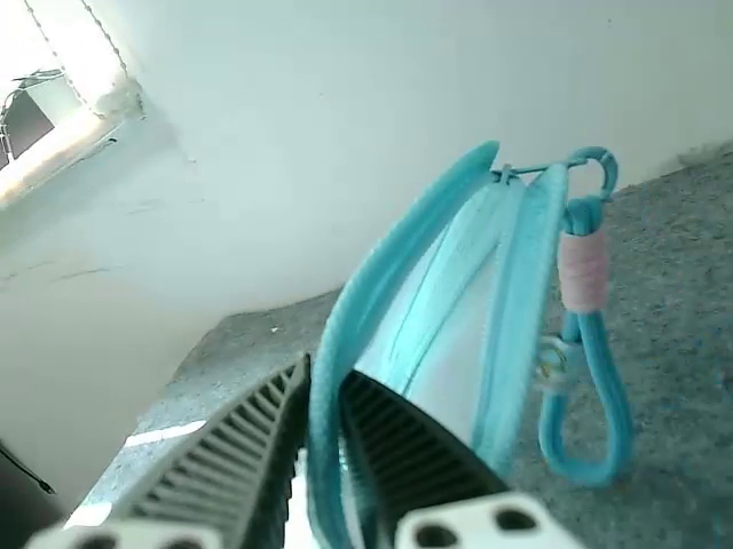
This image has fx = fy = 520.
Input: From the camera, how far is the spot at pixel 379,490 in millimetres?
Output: ~85 mm
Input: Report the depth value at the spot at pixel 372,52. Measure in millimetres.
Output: ~398 mm
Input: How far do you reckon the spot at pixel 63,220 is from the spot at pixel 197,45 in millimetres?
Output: ~272 mm
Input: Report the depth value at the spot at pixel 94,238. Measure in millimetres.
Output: ~574 mm
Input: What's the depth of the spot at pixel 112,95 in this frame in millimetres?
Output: ~466 mm
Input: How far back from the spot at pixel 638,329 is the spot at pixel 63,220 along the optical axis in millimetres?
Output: ~277 mm
